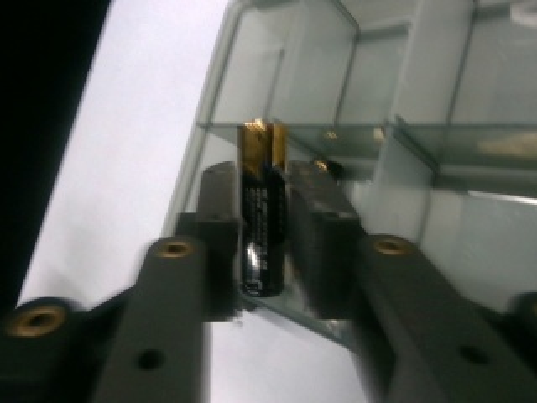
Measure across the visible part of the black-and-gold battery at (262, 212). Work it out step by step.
Actual span ≈ 4.7 cm
Edges: (260, 119), (264, 296)
Apparent span = √((264 − 260)² + (296 − 119)²) = 177 px
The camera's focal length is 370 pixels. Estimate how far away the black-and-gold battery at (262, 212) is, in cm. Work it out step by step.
Depth = focal length × actual span ÷ apparent span = 370 × 4.7 ÷ 177 = 9.8 cm
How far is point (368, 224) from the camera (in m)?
0.11
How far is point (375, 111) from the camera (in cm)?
15.5
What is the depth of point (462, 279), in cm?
12.0
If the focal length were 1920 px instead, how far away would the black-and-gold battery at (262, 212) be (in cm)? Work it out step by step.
Depth = focal length × actual span ÷ apparent span = 1920 × 4.7 ÷ 177 = 51.0 cm
